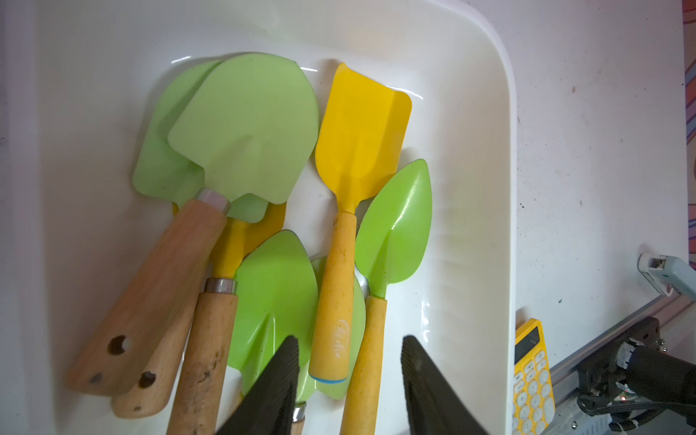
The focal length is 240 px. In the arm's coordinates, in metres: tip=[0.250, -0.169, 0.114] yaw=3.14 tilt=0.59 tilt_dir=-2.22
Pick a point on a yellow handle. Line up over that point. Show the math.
Yellow handle: pixel (334, 311)
Spot straight below the gripper: (306, 291)
Error right in the image ≈ 0.013 m
Error up in the image ≈ -0.008 m
Image right, in the arm's axes = (cos(yaw), sin(yaw)) = (cos(3.14), sin(3.14)) = (-1.000, 0.002)
Image up, in the arm's axes = (-sin(yaw), cos(yaw)) = (-0.002, -1.000)
Move = error right × image right + error up × image up = 0.013 × (-1.000, 0.002) + (-0.008) × (-0.002, -1.000) = (-0.013, 0.008) m
Target = tip + move = (0.250, -0.169) + (-0.013, 0.008) = (0.237, -0.161) m
Length of the move = √((-0.013)² + 0.008²) = 0.015 m
Lined up before moving (within 0.02 m)? 0.015 < 0.02, so yes
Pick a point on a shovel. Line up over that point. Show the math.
Shovel: pixel (368, 111)
Spot straight below the gripper: (306, 291)
Error right in the image ≈ 0.046 m
Error up in the image ≈ 0.121 m
Image right, in the arm's axes = (cos(yaw), sin(yaw)) = (cos(3.14), sin(3.14)) = (-1.000, 0.002)
Image up, in the arm's axes = (-sin(yaw), cos(yaw)) = (-0.002, -1.000)
Move = error right × image right + error up × image up = 0.046 × (-1.000, 0.002) + 0.121 × (-0.002, -1.000) = (-0.046, -0.121) m
Target = tip + move = (0.250, -0.169) + (-0.046, -0.121) = (0.204, -0.290) m
Length of the move = √((-0.046)² + (-0.121)²) = 0.129 m
Lined up before moving (within 0.02 m)? 0.129 ≥ 0.02, so no
